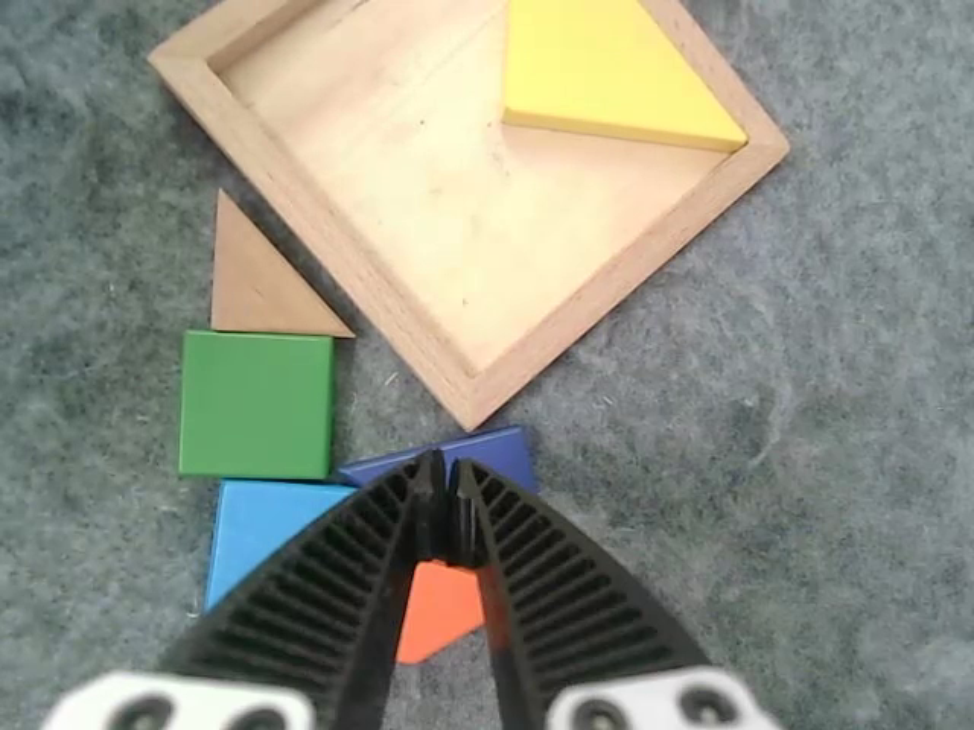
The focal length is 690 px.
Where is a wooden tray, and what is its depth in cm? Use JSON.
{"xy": [484, 239], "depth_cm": 19.6}
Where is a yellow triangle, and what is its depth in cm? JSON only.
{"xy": [594, 67], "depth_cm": 19.7}
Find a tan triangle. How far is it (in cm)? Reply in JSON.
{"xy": [262, 295], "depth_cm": 18.1}
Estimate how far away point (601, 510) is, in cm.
19.7
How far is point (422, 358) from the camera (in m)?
0.185
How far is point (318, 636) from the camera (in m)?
0.085
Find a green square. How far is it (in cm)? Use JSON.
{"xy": [254, 388], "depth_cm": 17.8}
